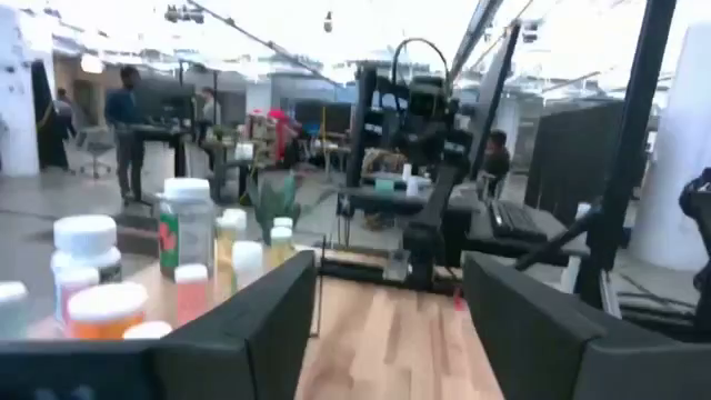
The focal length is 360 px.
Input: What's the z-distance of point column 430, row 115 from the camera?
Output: 1.9 feet
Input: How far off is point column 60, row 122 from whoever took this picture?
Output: 16.2 feet
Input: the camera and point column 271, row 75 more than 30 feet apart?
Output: no
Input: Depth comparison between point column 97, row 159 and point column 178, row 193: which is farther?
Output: point column 97, row 159
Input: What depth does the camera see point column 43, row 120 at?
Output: 15.3 feet
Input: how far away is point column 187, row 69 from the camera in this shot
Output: 15.9 feet
